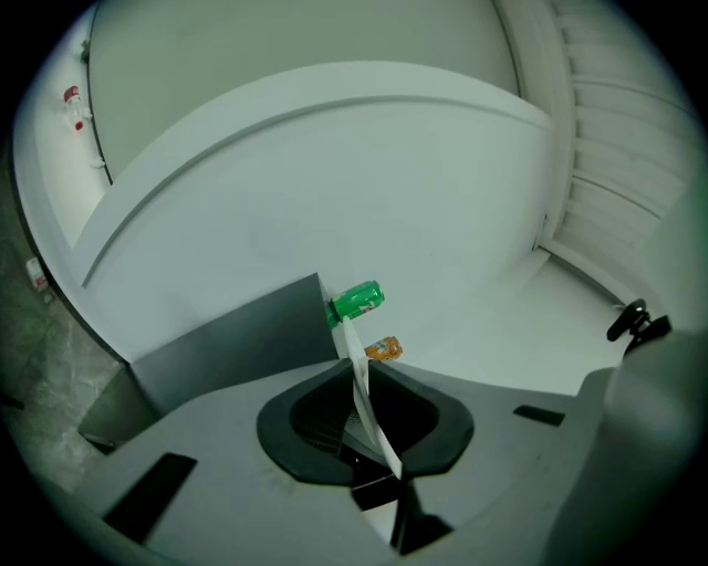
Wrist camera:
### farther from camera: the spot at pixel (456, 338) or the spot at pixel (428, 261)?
spot at pixel (456, 338)

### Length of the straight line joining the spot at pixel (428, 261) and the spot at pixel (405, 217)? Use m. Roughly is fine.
0.20

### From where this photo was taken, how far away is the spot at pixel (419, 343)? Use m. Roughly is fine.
0.76

